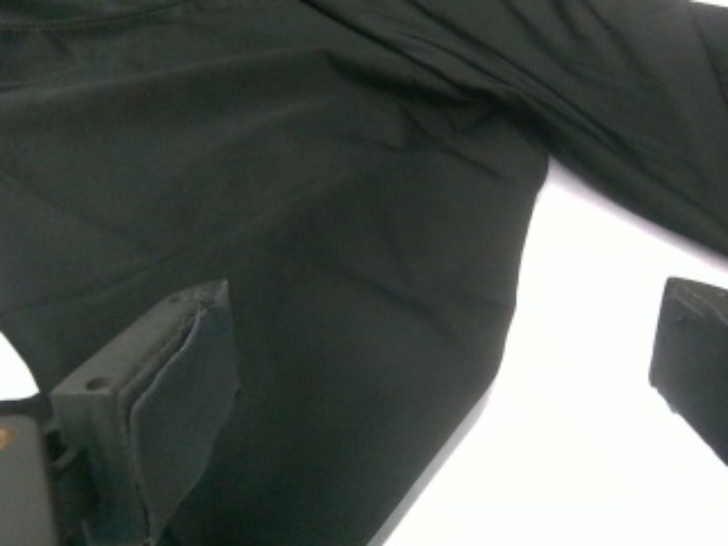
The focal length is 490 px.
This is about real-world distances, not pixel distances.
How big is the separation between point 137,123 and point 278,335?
0.106m

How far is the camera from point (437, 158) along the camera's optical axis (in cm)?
19.9

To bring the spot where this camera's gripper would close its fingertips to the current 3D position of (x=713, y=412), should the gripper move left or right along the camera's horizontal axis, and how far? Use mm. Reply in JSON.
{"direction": "right", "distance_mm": 39}

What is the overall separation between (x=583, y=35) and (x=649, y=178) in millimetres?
98

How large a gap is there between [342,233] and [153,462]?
0.380ft

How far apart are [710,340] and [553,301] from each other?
0.311 feet

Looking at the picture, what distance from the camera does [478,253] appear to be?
17.8 cm

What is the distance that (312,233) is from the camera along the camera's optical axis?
0.555ft

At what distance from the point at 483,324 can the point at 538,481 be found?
50mm

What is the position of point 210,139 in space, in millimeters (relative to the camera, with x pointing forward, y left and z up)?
(190, 58, 50)

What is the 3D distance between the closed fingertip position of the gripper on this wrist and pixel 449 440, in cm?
5.3

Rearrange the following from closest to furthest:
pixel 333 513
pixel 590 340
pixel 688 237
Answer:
pixel 333 513, pixel 590 340, pixel 688 237

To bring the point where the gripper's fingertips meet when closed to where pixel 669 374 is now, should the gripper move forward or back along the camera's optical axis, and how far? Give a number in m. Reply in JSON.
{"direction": "back", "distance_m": 0.025}

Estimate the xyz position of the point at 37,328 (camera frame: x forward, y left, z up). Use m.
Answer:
(0.144, 0.092, -0.016)

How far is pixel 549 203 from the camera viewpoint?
0.195 m

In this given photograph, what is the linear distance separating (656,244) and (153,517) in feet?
0.641

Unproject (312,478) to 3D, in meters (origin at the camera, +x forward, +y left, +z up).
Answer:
(0.123, 0.012, -0.051)

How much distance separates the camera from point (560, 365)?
0.518 ft

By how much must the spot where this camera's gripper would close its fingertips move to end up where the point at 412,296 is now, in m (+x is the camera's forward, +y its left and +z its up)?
(0.054, 0.001, -0.002)

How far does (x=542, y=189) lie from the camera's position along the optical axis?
0.651 feet

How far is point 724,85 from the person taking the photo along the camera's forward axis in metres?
0.249

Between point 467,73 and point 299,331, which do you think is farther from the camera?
point 467,73

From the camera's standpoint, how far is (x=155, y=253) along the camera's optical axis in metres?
0.161

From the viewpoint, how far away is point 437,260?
174 millimetres

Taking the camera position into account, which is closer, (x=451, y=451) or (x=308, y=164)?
(x=451, y=451)

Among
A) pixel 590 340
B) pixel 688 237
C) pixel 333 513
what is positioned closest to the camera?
pixel 333 513
